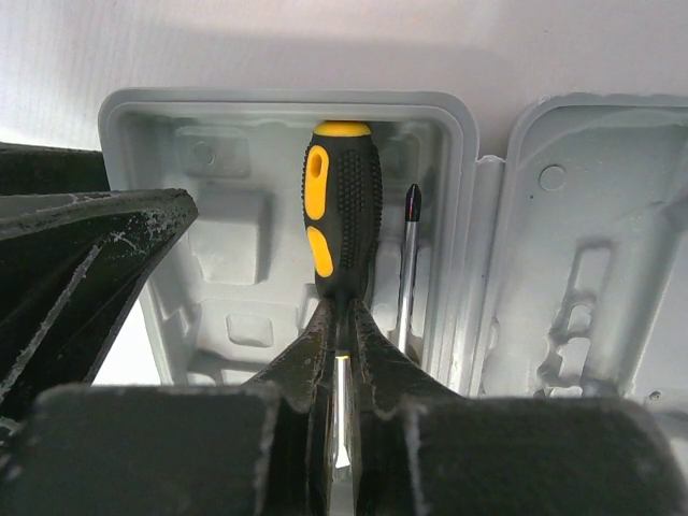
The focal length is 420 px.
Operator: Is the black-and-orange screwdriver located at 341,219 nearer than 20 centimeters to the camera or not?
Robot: Yes
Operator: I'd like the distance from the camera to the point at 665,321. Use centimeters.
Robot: That's 14.4 centimeters.
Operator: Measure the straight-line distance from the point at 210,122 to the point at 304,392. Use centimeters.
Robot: That's roughly 10.7 centimeters.
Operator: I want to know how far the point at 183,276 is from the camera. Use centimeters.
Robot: 17.0 centimeters from the camera.
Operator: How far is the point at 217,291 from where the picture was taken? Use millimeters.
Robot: Roughly 174 millimeters.
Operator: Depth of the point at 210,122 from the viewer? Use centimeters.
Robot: The camera is 14.2 centimeters from the point at 210,122.
